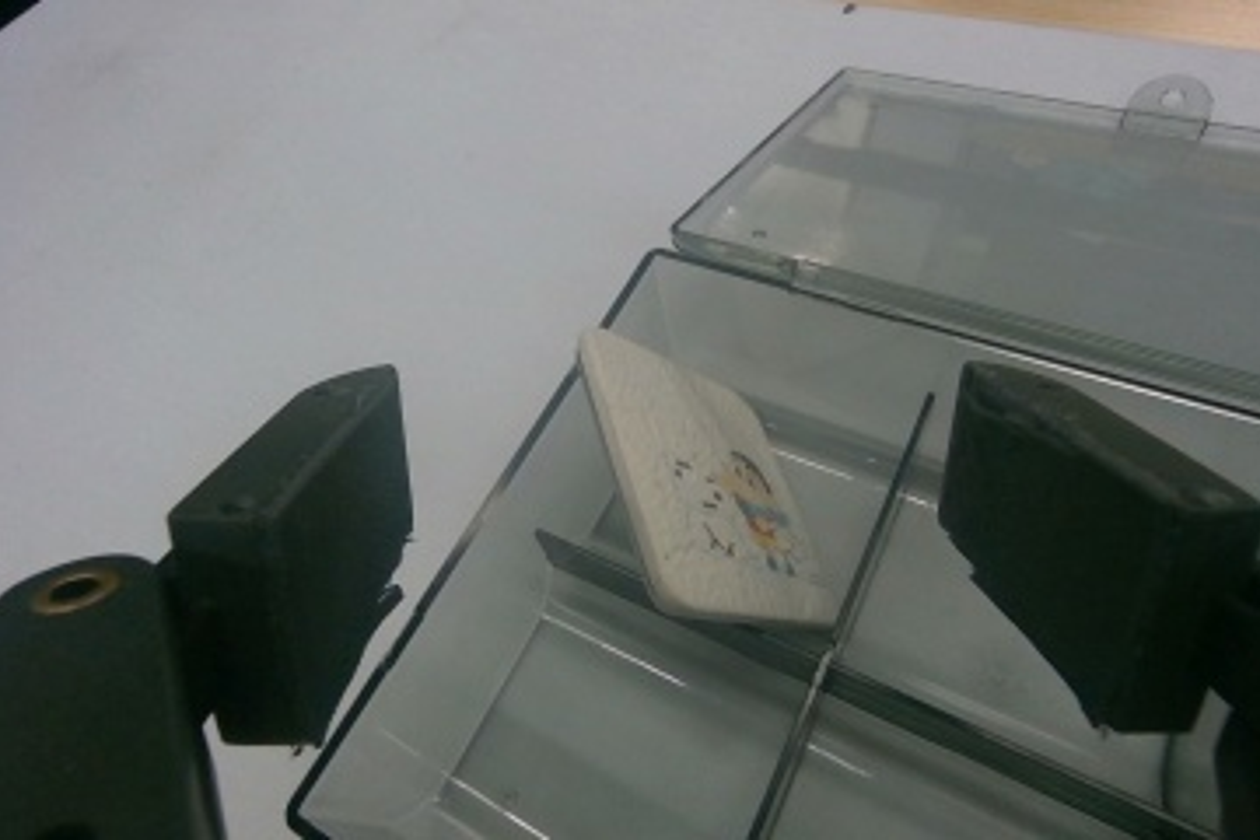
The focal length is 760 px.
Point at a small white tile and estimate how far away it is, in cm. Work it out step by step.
Pixel: (705, 477)
Opposite edges: (628, 339), (759, 622)
Apparent size = √((759 − 628)² + (622 − 339)²) = 312 px
Physical size ≈ 5.8 cm
Depth = focal length × physical size ÷ apparent size = 760 × 5.8 ÷ 312 = 14.1 cm
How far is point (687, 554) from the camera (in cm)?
12.1
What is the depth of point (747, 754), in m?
0.14
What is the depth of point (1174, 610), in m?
0.07
